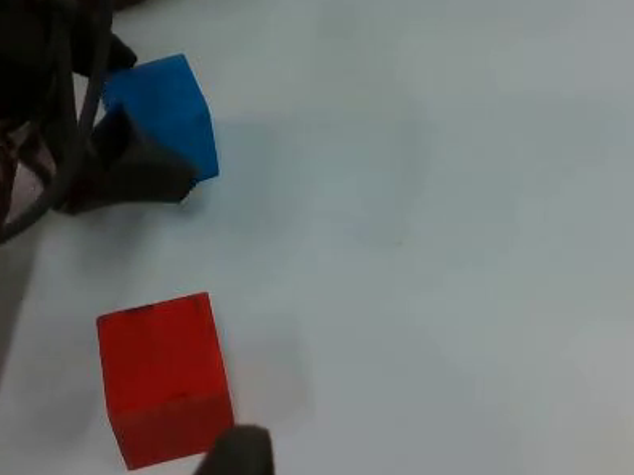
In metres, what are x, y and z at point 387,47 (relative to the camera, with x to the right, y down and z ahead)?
(0.043, -0.115, 0.588)

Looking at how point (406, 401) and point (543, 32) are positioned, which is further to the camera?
point (543, 32)

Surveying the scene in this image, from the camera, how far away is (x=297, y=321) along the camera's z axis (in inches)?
18.30

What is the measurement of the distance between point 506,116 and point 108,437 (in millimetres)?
277

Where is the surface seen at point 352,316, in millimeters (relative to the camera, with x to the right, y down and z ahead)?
(17, 38, 465)

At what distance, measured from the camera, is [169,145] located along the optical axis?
0.491m

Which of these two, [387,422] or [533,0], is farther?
[533,0]

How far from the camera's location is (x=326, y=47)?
59.0 cm

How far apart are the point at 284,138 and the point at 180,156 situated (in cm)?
9.8

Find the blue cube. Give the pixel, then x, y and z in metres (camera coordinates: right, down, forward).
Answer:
(166, 116), at (-0.075, -0.060, 0.483)

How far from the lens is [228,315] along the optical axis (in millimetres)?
469

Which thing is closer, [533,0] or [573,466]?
[573,466]

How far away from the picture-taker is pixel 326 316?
466 mm

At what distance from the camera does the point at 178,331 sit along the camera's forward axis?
15.92 inches

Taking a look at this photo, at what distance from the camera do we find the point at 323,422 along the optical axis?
0.431 meters

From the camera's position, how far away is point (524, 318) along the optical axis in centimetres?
46.1

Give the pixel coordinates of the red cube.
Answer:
(166, 377)

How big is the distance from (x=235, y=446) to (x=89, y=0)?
382mm

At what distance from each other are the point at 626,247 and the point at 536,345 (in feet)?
0.251
